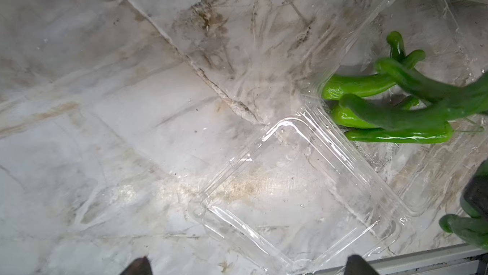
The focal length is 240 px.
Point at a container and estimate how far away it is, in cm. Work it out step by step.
Position in the image: (298, 202)
Edge pixels: (249, 258), (362, 158)
Size in pixels = sqrt((362 - 249)^2 + (258 - 158)^2) = 151 px
Real size: about 15.8 cm
Distance from the camera = focal length * real size / size in pixels = 240 * 15.8 / 151 = 25.1 cm
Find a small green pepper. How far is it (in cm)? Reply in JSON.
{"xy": [370, 84], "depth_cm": 22.4}
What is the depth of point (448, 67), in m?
0.28
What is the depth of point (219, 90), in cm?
21.4
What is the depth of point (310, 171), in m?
0.26
